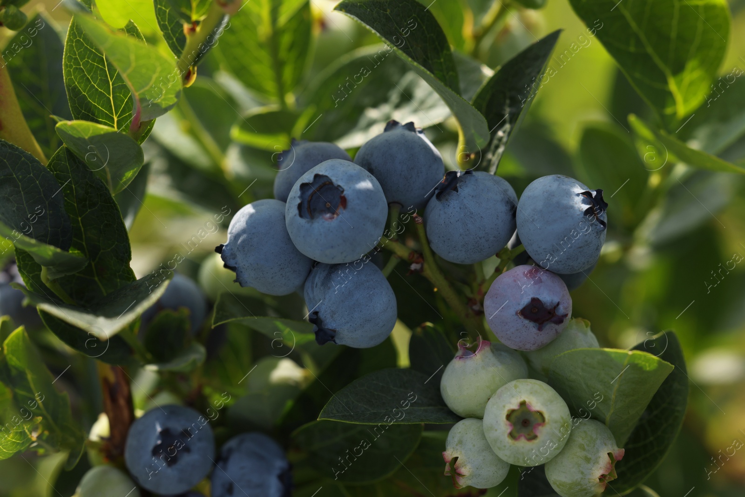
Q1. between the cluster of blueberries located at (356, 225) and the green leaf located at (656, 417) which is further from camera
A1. green leaf

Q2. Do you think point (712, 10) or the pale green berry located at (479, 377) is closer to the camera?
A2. pale green berry located at (479, 377)

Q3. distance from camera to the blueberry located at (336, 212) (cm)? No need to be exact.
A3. 12

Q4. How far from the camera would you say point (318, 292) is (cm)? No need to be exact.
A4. 13

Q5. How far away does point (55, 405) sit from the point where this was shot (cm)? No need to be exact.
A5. 14

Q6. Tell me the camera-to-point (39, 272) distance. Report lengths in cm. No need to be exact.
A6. 13

